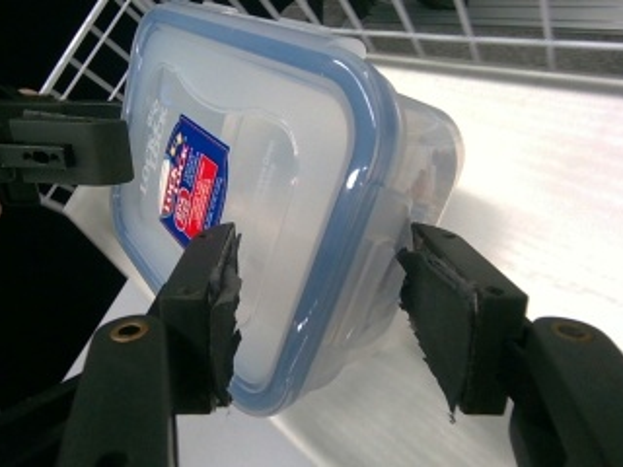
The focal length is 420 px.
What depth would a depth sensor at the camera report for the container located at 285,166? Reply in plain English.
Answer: It's 10.8 centimetres away.
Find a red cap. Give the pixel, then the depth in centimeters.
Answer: I don't see a red cap.
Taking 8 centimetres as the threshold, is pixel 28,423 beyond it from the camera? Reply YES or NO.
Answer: NO.
